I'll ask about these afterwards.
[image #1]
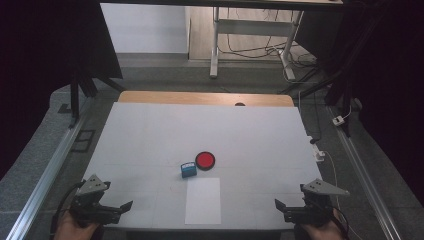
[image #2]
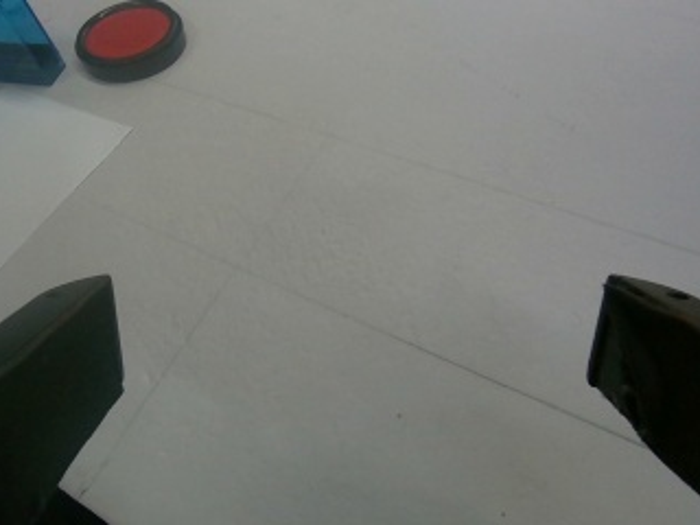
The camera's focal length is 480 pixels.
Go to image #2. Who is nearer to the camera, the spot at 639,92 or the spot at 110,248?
the spot at 110,248
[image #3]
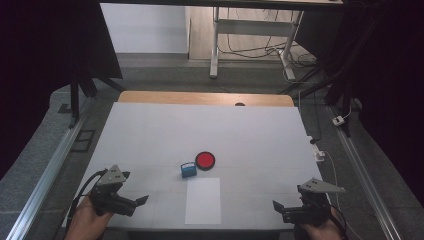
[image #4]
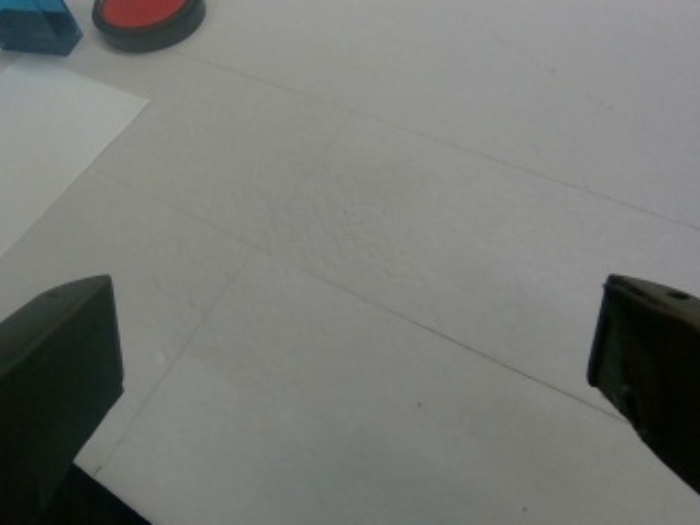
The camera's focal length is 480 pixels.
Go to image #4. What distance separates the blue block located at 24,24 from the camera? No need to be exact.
26 cm
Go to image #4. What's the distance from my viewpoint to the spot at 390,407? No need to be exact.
17 cm
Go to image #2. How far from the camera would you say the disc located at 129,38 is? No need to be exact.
29 cm
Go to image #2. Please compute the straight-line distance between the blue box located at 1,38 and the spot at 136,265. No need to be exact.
18 cm
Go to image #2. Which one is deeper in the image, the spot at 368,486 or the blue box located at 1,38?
the blue box located at 1,38
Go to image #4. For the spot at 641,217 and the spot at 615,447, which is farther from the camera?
the spot at 641,217
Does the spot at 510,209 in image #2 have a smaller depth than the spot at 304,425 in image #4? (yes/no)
no
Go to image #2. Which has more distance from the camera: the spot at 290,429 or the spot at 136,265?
the spot at 136,265
